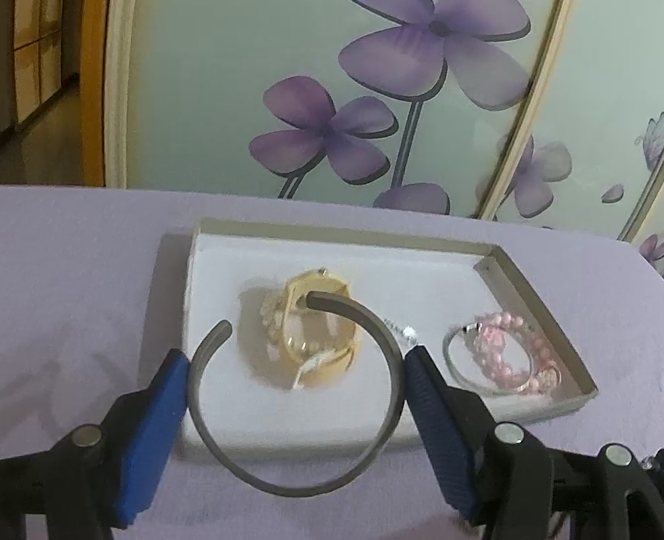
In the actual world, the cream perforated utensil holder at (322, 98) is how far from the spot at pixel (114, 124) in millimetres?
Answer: not in the image
The white-lined jewelry tray at (341, 238) is how far from the camera in millimetres?
Answer: 353
Which one is more distant from the lens: the spot at pixel (532, 104) or the yellow watch?
Answer: spot at pixel (532, 104)
Compared with the spot at pixel (269, 131), is the spot at pixel (280, 362) closer to the camera? (Y/N)
Answer: Y
please estimate depth for the spot at pixel (448, 420)
Give it in millimetres.
Answer: 84
